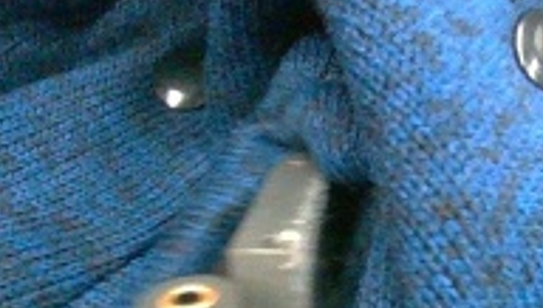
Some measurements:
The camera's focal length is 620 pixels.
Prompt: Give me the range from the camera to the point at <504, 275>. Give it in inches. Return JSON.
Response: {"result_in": 2.8}

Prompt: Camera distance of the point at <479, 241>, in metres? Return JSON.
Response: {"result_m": 0.073}

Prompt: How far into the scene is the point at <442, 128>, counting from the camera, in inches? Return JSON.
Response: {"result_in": 3.1}

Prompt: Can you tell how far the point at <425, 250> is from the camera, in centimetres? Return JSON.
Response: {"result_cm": 7.3}

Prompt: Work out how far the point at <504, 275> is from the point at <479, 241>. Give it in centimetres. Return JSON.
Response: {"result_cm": 0.5}

